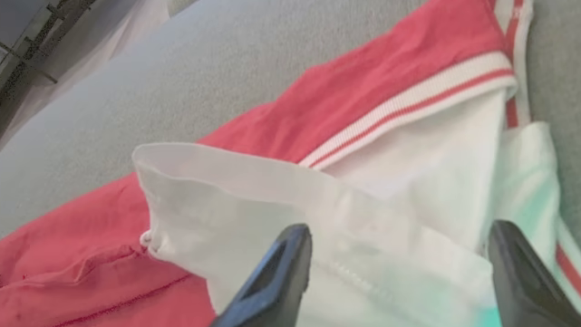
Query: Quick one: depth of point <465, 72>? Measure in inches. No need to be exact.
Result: 6
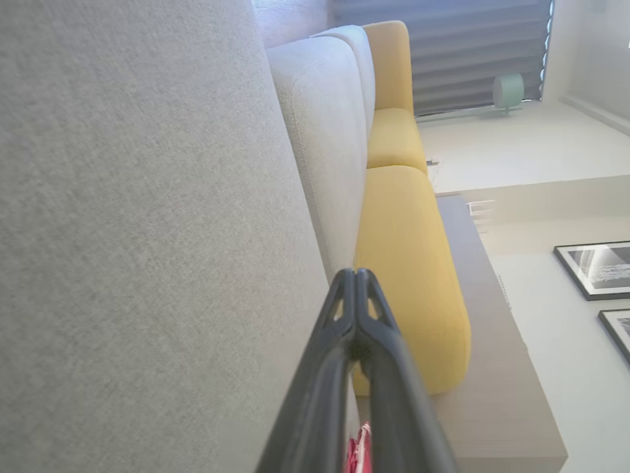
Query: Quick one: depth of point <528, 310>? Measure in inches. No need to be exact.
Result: 55
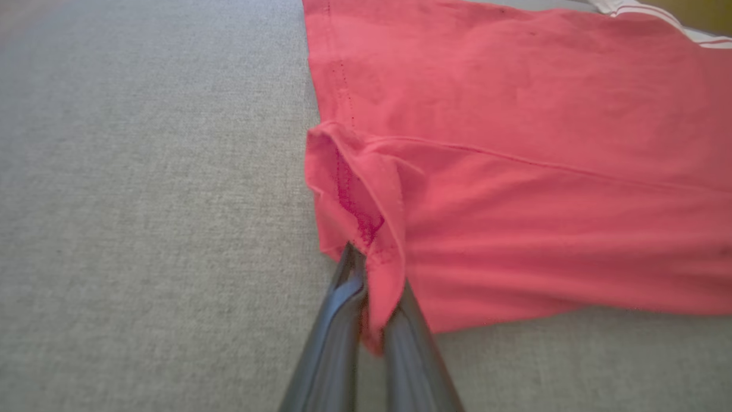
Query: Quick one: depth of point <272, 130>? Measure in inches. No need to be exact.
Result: 6
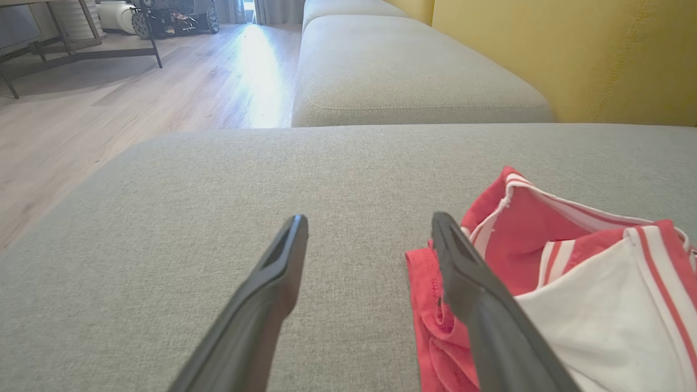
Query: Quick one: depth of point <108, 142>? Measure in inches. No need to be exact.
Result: 47
